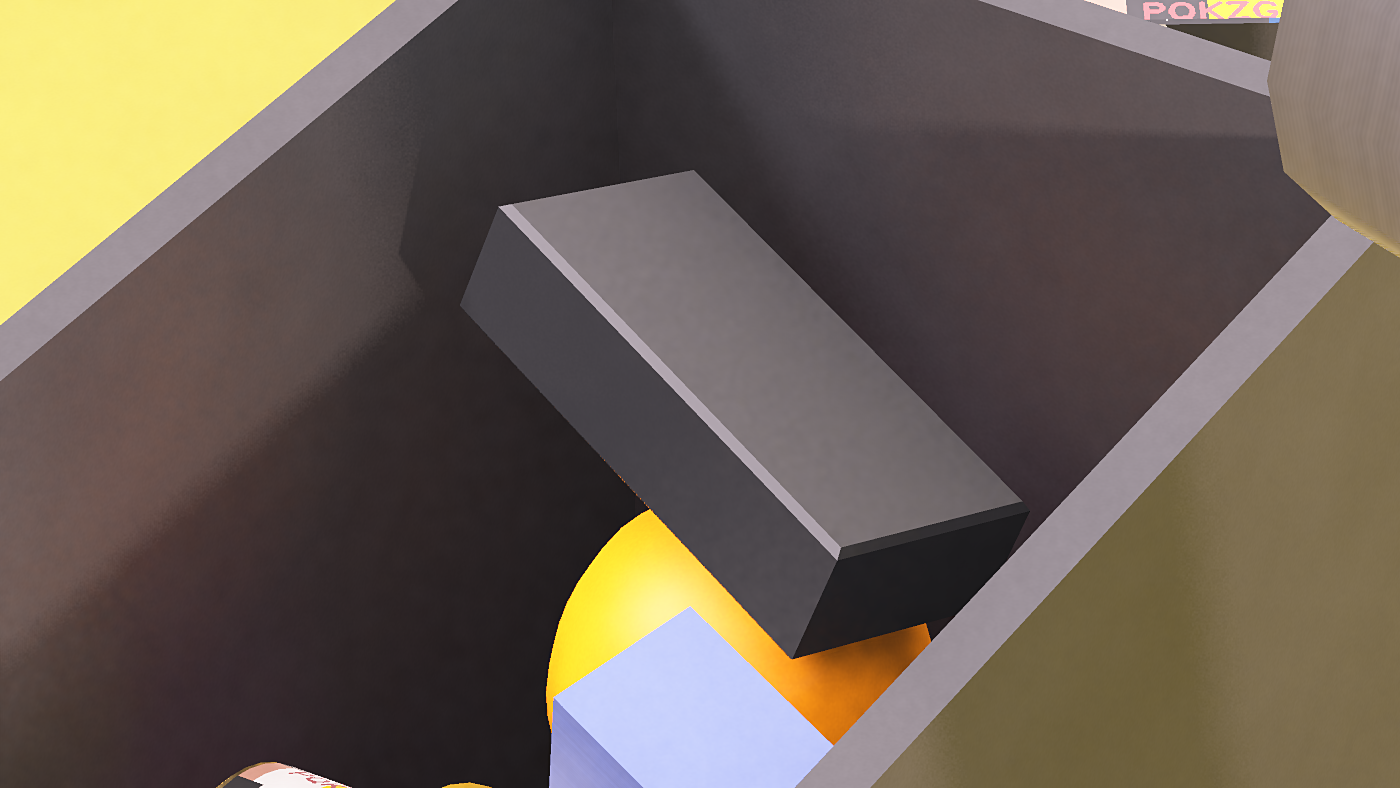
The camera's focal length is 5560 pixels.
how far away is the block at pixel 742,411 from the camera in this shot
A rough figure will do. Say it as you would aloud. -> One hundred two centimetres.
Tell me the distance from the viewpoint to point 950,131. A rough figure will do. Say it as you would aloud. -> One hundred ten centimetres.
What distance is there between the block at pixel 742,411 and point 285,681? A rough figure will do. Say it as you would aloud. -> Fourteen centimetres.
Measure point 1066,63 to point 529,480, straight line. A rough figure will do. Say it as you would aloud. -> Seventeen centimetres.
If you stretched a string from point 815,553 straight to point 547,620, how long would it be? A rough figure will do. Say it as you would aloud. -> Twenty centimetres.
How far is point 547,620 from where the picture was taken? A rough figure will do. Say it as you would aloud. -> One hundred twenty centimetres.
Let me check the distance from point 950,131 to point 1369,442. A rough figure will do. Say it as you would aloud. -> Eleven centimetres.
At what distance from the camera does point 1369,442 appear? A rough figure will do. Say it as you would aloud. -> One hundred four centimetres.
